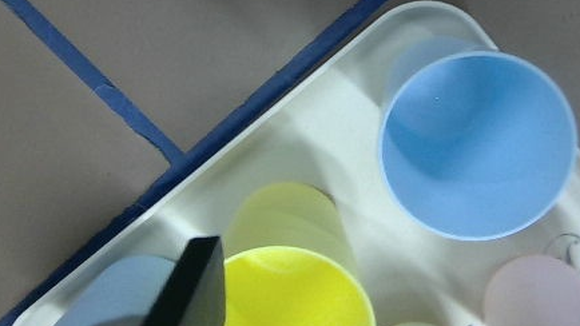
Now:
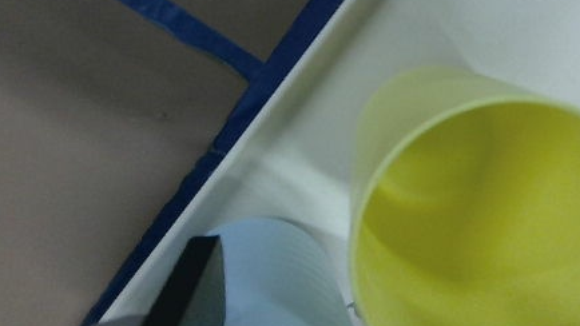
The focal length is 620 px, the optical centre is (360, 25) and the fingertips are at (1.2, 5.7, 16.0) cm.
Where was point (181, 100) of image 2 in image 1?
[121, 167]
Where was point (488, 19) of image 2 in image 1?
[345, 159]
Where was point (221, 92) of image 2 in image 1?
[150, 167]
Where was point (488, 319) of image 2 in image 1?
out of view
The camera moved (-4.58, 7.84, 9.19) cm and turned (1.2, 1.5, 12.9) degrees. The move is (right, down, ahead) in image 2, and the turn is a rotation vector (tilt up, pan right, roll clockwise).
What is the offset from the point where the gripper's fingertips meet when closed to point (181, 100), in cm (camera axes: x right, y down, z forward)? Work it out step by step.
Match in image 1: (121, 167)
Lens distortion: small
With the camera's turn undone = (121, 167) rotated by (-1.2, -1.5, -12.9) degrees = (141, 235)
Disparity in y = 235 − 100 = 135 px
Pixels from centre = 235 − 25 = 210 px
Depth = (focal length × move down − pixels from centre × move ahead) ÷ disparity = (620 × 7.84 − 210 × 9.19) ÷ 135 = (4860.8 − 1929.9) ÷ 135 = 2930.9 ÷ 135 = 21.7 cm
Right of the camera = (x − centre x) × depth ÷ focal length = (181 − 360) × 21.7 ÷ 620 = -6.3 cm
Down from the camera = (y − centre y) × depth ÷ focal length = (100 − 25) × 21.7 ÷ 620 = 2.6 cm
Offset = (right, down, depth) − fingertips = (-6.3, 2.6, 21.7) − (1.2, 5.7, 16.0) = (-7.5, -3.1, 5.7) cm
If I closed now, would that point be between the fingertips? no
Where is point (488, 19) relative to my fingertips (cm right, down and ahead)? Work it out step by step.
Match in image 1: (345, 159)
Lens distortion: small
With the camera's turn undone = (345, 159) rotated by (-1.2, -1.5, -12.9) degrees = (361, 174)
Disparity in y = 174 − 19 = 155 px
Pixels from centre = 174 − 25 = 149 px
Depth = (focal length × move down − pixels from centre × move ahead) ÷ disparity = (620 × 7.84 − 149 × 9.19) ÷ 155 = (4860.8 − 1369.31) ÷ 155 = 3491.49 ÷ 155 = 22.5 cm
Right of the camera = (x − centre x) × depth ÷ focal length = (488 − 360) × 22.5 ÷ 620 = 4.6 cm
Down from the camera = (y − centre y) × depth ÷ focal length = (19 − 25) × 22.5 ÷ 620 = -0.2 cm
Offset = (right, down, depth) − fingertips = (4.6, -0.2, 22.5) − (1.2, 5.7, 16.0) = (3.4, -5.9, 6.5) cm
If I closed now, would that point be between the fingertips? no
